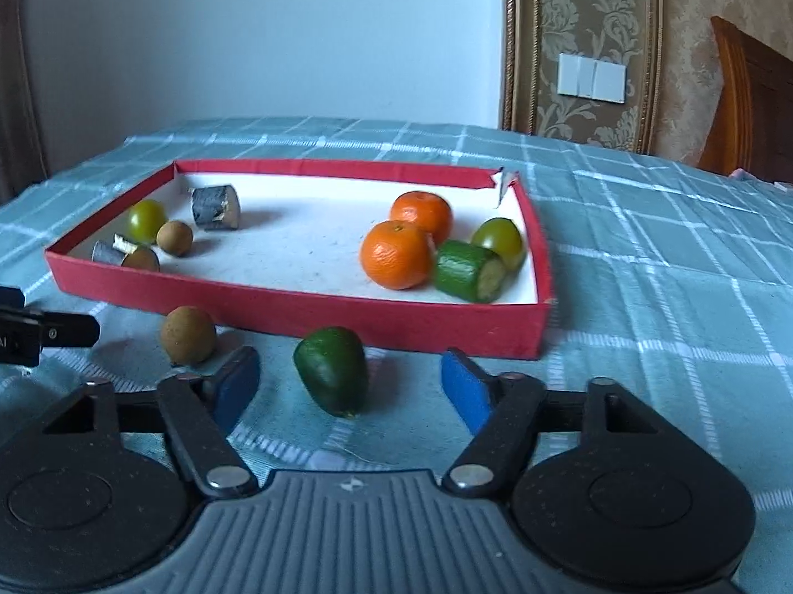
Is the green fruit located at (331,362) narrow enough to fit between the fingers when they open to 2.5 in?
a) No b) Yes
b

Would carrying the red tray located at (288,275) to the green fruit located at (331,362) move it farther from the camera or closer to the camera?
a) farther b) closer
b

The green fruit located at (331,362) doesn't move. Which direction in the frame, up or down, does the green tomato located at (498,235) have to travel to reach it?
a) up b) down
b

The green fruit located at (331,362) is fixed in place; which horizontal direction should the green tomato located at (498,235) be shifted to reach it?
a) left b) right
a

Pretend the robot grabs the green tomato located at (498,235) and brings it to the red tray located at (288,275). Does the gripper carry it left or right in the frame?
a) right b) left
b

